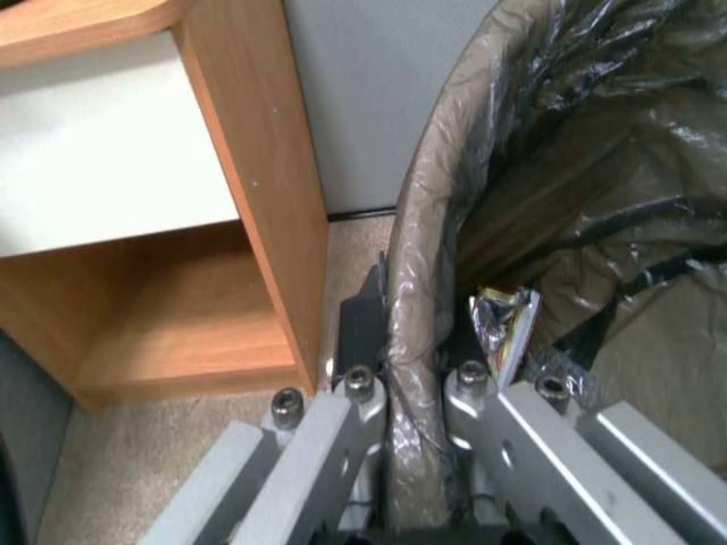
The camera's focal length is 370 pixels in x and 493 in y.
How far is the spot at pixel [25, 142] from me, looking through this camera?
about 29.5 centimeters
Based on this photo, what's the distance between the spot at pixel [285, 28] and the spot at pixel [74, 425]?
about 56.1 centimeters
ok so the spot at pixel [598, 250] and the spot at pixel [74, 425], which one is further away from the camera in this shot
the spot at pixel [74, 425]
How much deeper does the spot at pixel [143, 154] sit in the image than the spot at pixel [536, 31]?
about 17.8 centimeters
